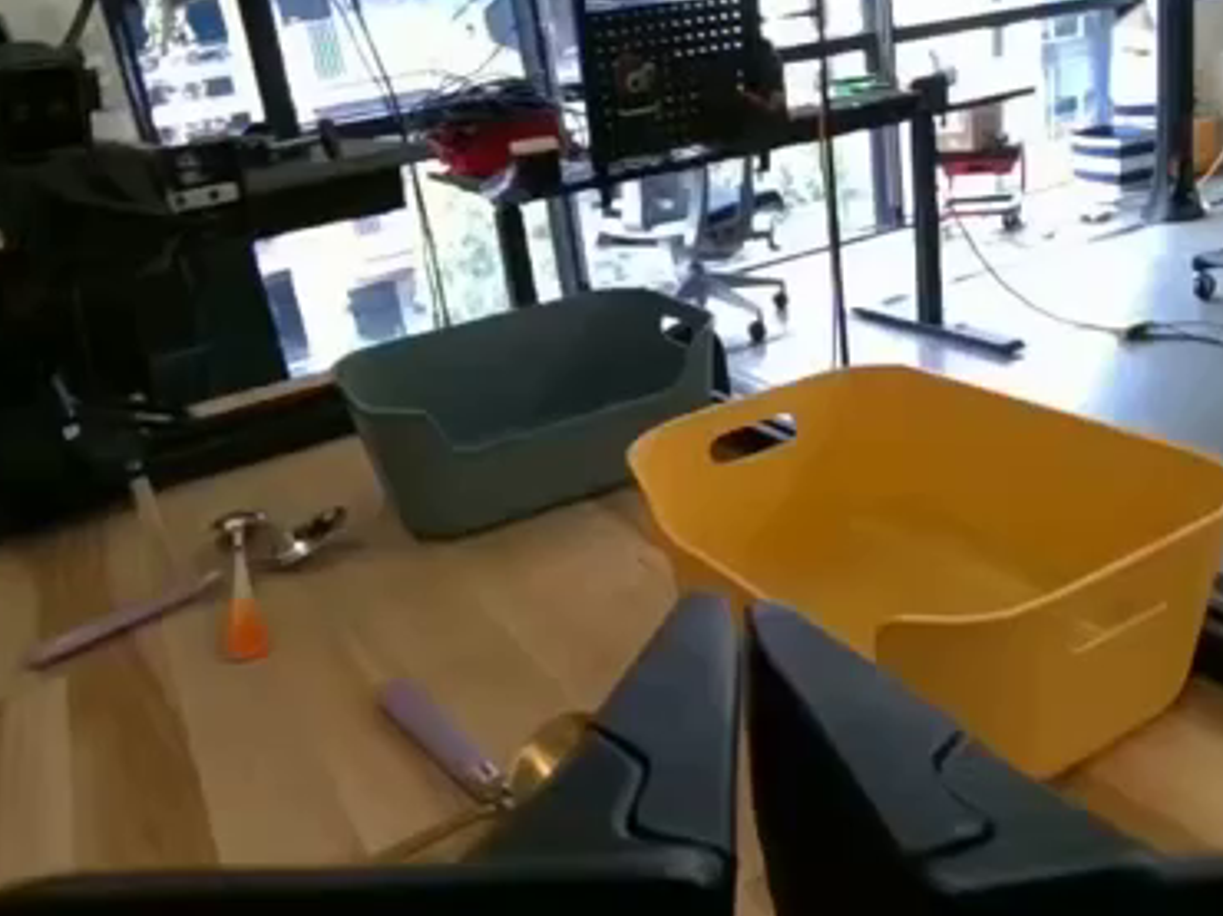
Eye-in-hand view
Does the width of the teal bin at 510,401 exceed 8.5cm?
yes
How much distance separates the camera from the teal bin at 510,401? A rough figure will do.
69cm
